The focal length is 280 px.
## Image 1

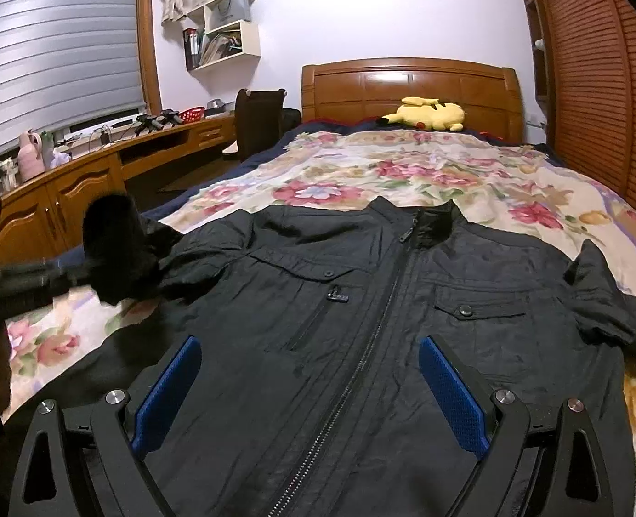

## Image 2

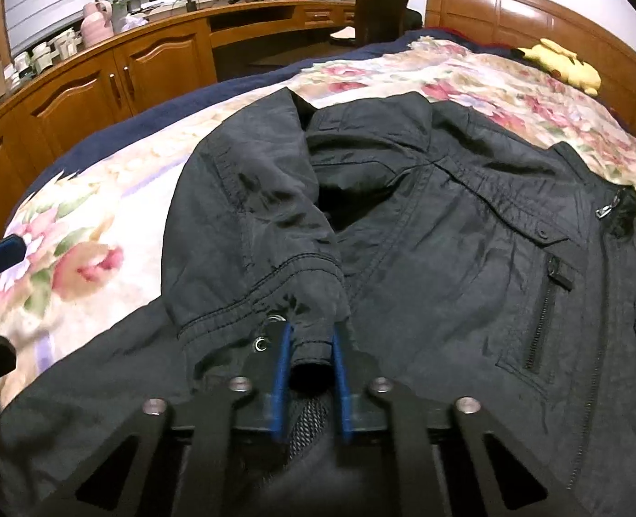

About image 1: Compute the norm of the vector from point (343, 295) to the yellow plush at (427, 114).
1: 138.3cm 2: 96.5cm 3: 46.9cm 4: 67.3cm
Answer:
1
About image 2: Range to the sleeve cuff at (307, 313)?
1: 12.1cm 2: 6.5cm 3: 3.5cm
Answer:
1
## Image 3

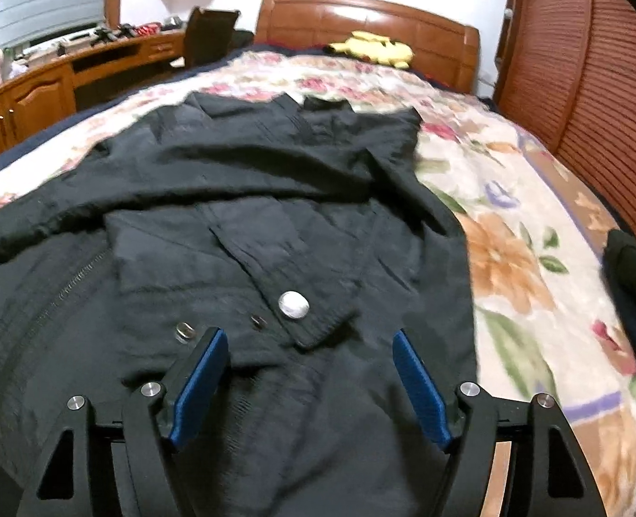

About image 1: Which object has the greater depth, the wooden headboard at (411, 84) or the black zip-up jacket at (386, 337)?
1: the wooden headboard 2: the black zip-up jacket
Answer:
1
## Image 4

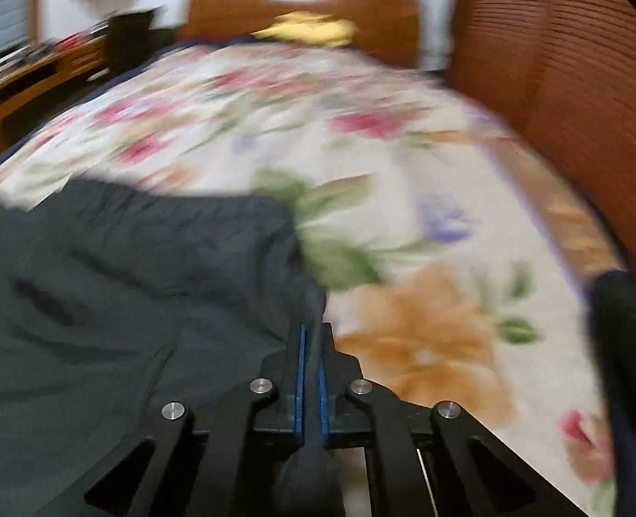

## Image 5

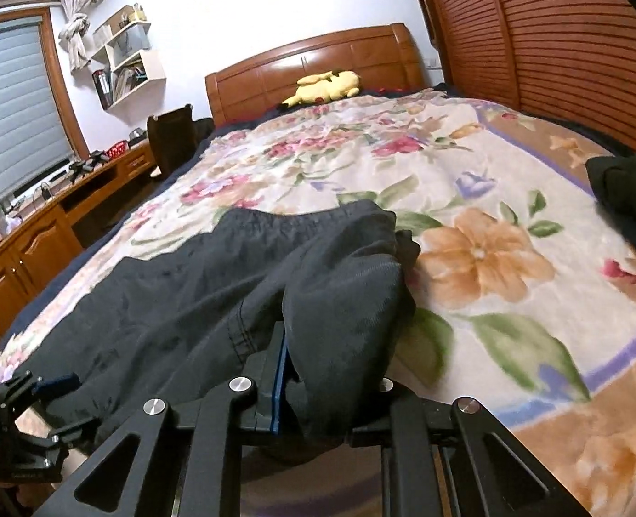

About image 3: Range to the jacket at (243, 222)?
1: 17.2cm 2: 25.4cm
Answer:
1
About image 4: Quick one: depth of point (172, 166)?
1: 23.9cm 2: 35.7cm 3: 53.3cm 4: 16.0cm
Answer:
2
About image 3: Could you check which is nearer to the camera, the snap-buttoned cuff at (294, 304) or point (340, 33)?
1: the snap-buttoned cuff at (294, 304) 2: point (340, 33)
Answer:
1
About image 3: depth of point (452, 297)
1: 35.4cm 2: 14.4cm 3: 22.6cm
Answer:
2
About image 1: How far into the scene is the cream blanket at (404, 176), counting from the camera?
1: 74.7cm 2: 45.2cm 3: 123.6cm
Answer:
1
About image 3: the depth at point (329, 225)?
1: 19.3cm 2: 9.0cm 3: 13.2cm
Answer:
1
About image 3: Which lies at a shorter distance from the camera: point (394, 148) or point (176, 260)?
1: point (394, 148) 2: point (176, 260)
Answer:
2
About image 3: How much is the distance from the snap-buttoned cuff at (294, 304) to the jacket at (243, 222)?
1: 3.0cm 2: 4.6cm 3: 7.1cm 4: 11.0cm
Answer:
3
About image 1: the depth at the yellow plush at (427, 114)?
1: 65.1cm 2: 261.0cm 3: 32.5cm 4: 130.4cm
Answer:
4
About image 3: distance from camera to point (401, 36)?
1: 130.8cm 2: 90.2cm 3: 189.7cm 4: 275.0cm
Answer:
1
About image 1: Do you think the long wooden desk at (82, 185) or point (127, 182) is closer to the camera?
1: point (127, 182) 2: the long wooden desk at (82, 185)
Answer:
2
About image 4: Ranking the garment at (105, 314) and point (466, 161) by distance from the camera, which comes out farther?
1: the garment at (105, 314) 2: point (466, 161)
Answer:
2
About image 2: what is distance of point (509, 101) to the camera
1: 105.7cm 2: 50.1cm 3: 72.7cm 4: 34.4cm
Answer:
2
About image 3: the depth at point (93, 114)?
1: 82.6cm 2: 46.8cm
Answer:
2
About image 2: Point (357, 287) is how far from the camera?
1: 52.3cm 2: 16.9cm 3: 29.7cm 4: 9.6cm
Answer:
2
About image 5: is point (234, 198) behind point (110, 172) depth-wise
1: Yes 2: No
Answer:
2
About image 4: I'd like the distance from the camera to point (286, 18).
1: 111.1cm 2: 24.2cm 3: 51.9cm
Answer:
1
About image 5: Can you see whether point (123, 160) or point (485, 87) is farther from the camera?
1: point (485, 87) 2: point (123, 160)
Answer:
2
